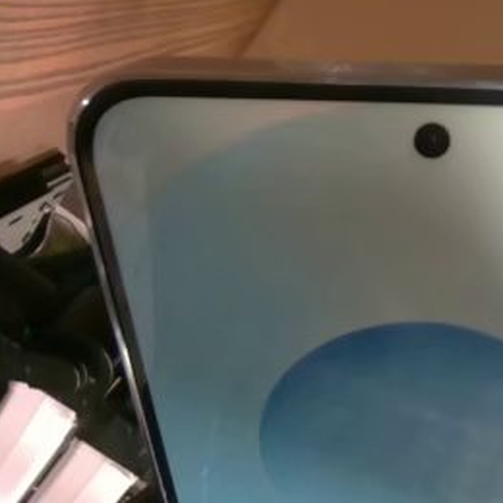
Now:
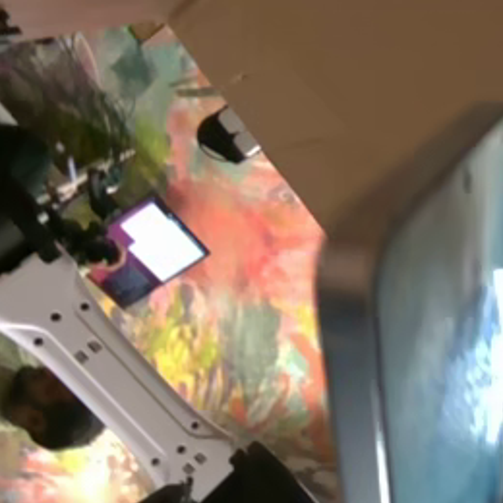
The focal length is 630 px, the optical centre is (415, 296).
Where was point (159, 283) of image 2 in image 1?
hidden
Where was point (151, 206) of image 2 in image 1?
hidden
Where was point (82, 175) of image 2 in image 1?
hidden
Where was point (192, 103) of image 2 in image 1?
hidden
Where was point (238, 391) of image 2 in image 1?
hidden
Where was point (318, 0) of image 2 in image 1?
[333, 49]
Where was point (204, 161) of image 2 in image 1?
hidden
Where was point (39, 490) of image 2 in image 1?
out of view
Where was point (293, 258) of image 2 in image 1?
hidden
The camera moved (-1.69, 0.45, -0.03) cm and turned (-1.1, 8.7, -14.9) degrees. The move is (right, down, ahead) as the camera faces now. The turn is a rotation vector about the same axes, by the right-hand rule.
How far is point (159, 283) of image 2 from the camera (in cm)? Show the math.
Match in image 1: hidden, so can't triangulate
Depth ≈ 251.8 cm
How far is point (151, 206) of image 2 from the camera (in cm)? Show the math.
Match in image 1: hidden, so can't triangulate
Depth ≈ 233.3 cm
